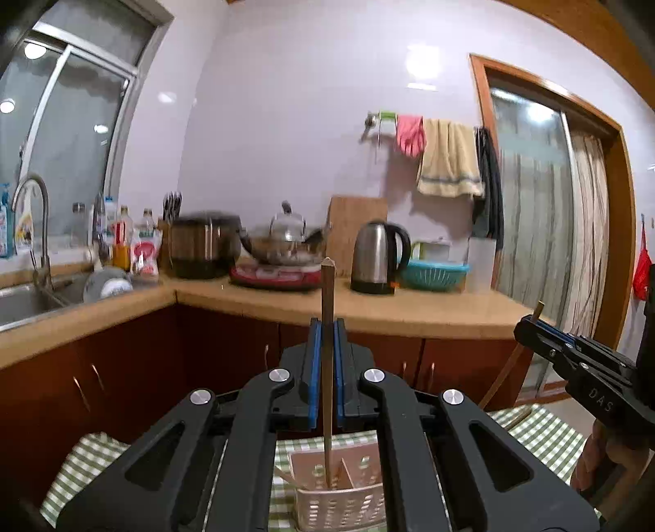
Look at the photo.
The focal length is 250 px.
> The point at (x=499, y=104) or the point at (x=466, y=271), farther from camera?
The point at (x=499, y=104).
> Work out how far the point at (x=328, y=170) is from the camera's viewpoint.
Roughly 1113 mm.
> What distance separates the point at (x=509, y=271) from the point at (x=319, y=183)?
Roughly 1203 mm.
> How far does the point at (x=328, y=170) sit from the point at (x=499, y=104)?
Roughly 1263 mm.
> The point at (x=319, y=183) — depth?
Roughly 1126 mm.
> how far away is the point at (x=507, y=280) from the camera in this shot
Roughly 1235 mm.
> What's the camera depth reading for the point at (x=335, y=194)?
Roughly 1119 mm.
